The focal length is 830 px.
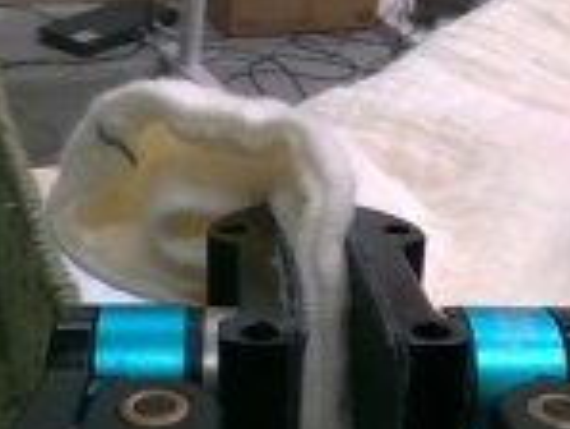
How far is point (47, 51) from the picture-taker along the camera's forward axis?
90.04 inches

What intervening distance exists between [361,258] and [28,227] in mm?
175

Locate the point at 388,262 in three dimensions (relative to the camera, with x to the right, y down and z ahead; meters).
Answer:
(0.012, 0.006, 0.099)

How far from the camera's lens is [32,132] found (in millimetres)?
1896

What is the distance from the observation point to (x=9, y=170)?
0.28 metres

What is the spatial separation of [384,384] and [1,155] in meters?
0.24

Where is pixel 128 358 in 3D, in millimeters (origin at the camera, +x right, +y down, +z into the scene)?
(-16, 15, 83)

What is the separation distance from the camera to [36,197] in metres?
0.25

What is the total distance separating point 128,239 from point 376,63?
243.5 centimetres

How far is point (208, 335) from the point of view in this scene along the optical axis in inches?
3.39

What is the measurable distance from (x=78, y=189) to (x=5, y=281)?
7.45 inches

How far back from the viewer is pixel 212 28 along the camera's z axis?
2.59 meters

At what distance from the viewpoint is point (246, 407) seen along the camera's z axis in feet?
0.27

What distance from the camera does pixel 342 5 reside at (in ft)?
8.76
